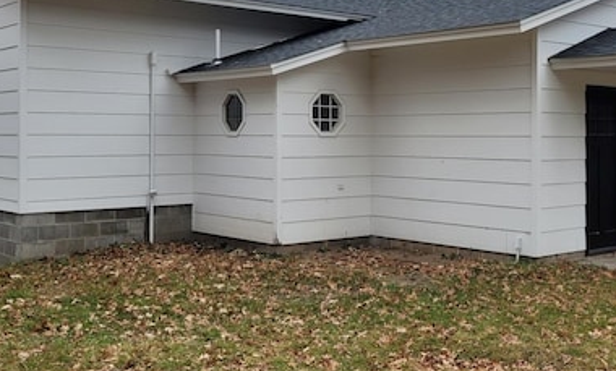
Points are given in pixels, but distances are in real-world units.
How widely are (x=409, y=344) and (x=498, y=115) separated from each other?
389 cm

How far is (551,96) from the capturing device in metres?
8.35

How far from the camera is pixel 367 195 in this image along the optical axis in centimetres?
994

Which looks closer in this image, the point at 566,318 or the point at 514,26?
the point at 566,318

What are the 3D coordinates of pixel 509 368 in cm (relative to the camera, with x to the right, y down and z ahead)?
(126, 114, 495)

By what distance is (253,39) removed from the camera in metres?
10.8

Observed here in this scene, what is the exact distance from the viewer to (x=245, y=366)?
16.3 ft

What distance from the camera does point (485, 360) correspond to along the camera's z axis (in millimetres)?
5100

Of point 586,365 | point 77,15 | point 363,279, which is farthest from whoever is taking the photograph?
point 77,15

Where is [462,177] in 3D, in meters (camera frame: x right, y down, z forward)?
(1.78, -0.09, 8.97)

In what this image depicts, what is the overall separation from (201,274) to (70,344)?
2.46 m

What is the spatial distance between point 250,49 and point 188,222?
8.29 ft

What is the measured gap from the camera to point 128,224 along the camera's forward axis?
32.0 ft

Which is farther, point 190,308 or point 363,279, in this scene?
point 363,279

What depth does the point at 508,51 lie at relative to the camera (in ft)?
27.6

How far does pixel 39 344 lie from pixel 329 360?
2.03 metres

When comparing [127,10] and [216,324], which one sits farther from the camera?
[127,10]

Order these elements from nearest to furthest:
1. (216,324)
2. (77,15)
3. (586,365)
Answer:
1. (586,365)
2. (216,324)
3. (77,15)

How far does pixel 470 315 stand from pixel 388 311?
0.65 m

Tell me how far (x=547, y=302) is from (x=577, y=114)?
293 centimetres

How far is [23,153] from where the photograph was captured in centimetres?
887

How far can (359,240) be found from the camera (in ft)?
32.4

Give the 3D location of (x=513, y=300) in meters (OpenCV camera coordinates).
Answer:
(1.74, 0.97, 6.67)
